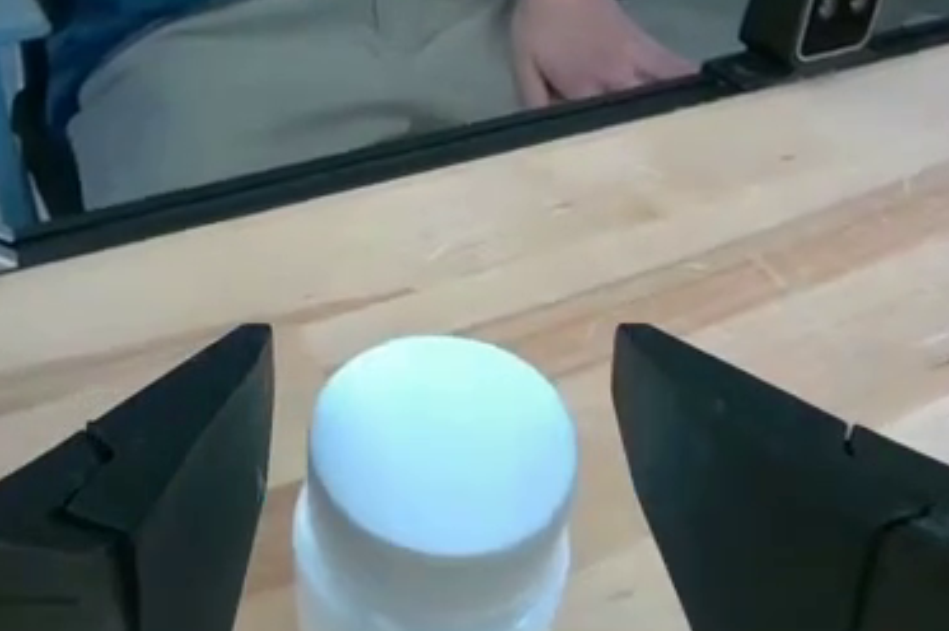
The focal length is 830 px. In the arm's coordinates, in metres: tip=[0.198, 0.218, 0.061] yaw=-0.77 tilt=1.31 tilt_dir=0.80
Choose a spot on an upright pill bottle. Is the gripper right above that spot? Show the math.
Upright pill bottle: pixel (436, 492)
Spot straight below the gripper: (460, 390)
Error right in the image ~ -0.004 m
Error up in the image ~ -0.016 m
Image right, in the arm's axes = (cos(yaw), sin(yaw)) = (cos(-0.77), sin(-0.77)) = (0.718, -0.696)
Image up, in the arm's axes = (-sin(yaw), cos(yaw)) = (0.696, 0.718)
Move = error right * image right + error up * image up = -0.004 * (0.718, -0.696) + (-0.016) * (0.696, 0.718) = (-0.014, -0.009) m
Target = tip + move = (0.198, 0.218) + (-0.014, -0.009) = (0.184, 0.209) m
Distance to move = sqrt((-0.014)**2 + (-0.009)**2) = 0.017 m
Lined up (within 0.02 m)? 0.017 < 0.02, so yes
